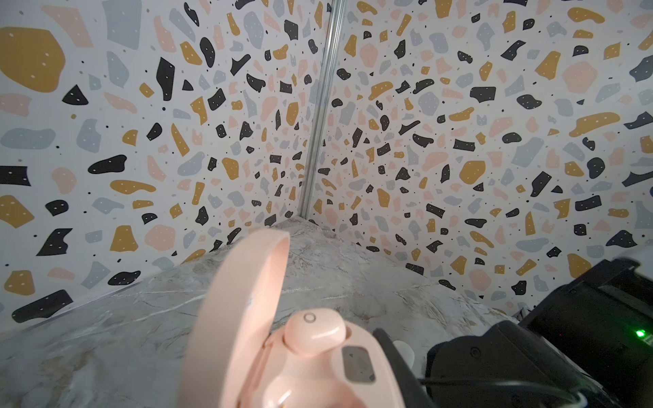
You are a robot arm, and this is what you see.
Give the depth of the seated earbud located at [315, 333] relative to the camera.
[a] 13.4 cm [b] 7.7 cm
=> [b] 7.7 cm
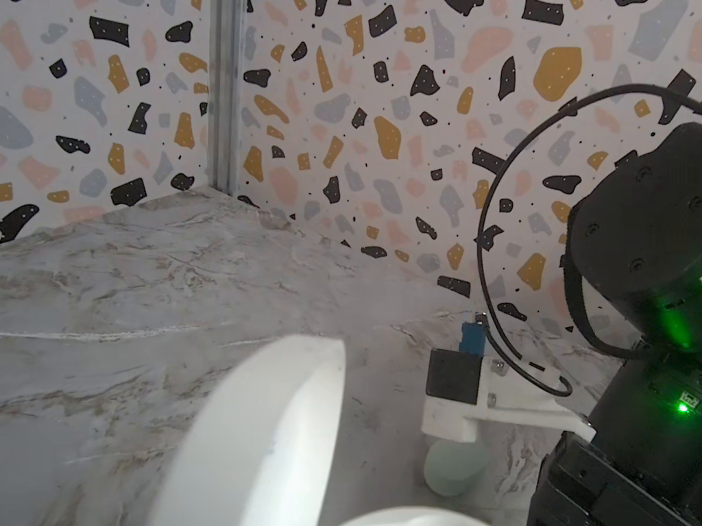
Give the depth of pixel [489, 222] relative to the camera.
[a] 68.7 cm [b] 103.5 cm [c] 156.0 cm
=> [a] 68.7 cm
